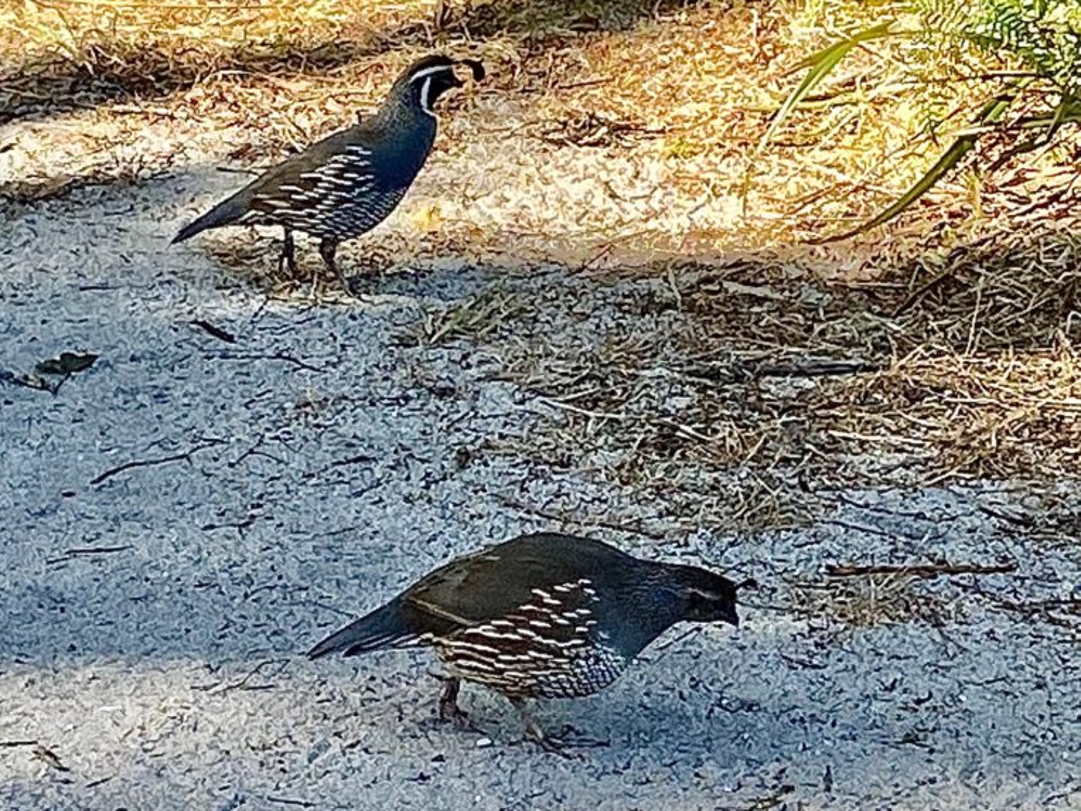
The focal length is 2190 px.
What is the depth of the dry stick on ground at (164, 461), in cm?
496.1
